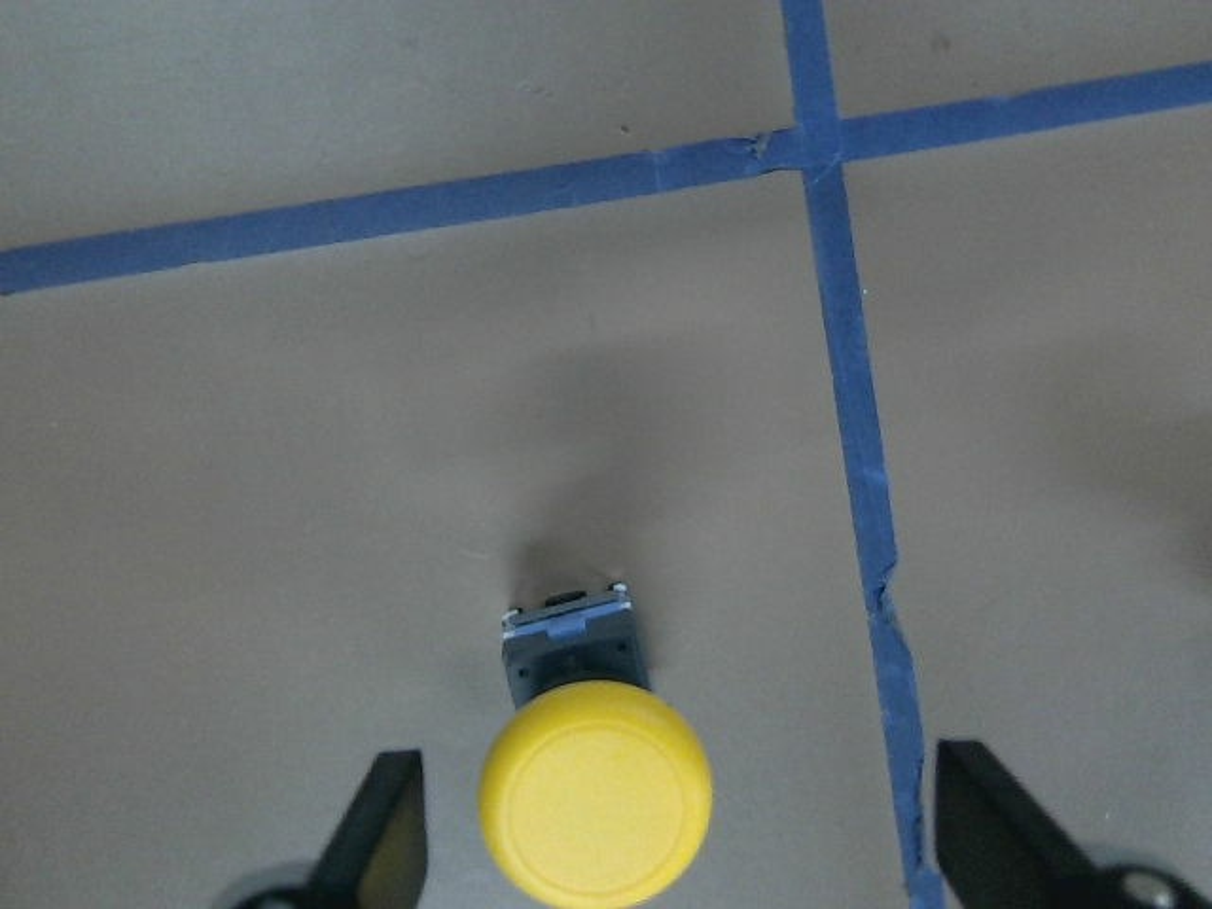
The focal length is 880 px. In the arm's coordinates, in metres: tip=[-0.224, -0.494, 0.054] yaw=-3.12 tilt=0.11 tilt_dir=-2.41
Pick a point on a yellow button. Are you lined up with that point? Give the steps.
Yellow button: at (595, 786)
Spot straight below the gripper: (674, 771)
Offset right in the image ≈ -0.016 m
Offset up in the image ≈ 0.005 m
Image right, in the arm's axes = (cos(yaw), sin(yaw)) = (cos(-3.12), sin(-3.12)) = (-1.000, -0.022)
Image up, in the arm's axes = (-sin(yaw), cos(yaw)) = (0.022, -1.000)
Move = offset right × image right + offset up × image up = -0.016 × (-1.000, -0.022) + 0.005 × (0.022, -1.000) = (0.016, -0.005) m
Target = tip + move = (-0.224, -0.494) + (0.016, -0.005) = (-0.208, -0.499) m
Distance to move = √(0.016² + (-0.005)²) = 0.017 m
Lined up (within 0.02 m)? 0.017 < 0.02, so yes
